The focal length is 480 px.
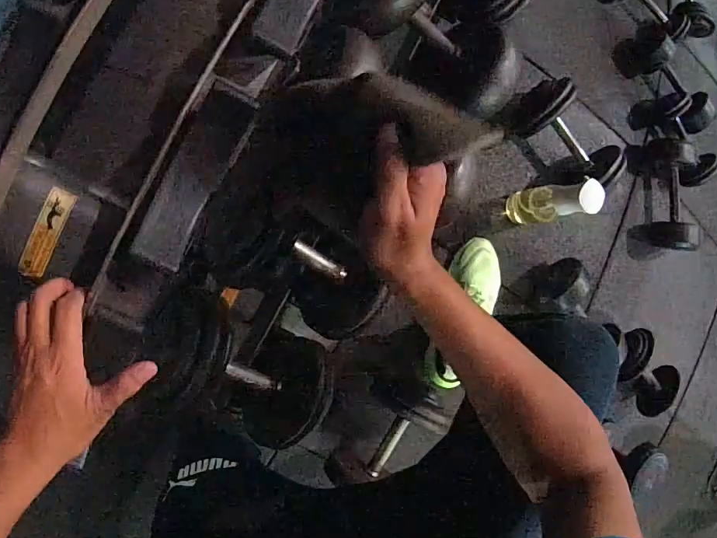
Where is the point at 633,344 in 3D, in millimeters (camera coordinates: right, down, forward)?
(640, 147, 957)

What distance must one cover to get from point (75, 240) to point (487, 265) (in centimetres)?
74.3

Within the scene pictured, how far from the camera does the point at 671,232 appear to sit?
3.640 ft

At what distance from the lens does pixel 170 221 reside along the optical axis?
0.356 meters

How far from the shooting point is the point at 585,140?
104.6 centimetres

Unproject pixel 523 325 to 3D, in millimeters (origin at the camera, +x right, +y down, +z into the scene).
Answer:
(346, 107, 952)

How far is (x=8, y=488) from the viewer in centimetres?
25.9

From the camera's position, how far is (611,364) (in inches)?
37.43

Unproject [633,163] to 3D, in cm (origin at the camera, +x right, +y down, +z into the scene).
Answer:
(73.0, -27.9, 107.8)

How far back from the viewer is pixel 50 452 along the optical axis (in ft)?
0.931

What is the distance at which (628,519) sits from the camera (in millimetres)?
295

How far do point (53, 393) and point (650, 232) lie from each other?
4.271 ft

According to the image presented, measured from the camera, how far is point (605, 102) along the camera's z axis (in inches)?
41.68

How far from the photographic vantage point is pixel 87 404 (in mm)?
308
